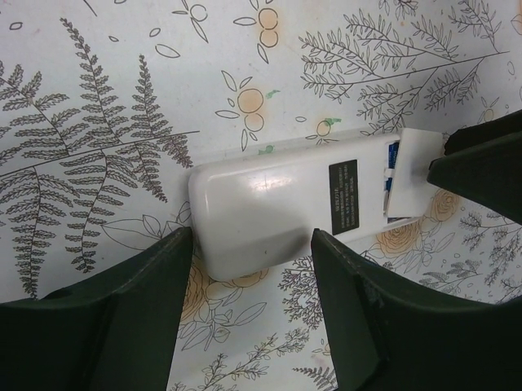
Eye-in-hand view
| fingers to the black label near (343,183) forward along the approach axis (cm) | 2.4 |
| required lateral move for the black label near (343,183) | right |
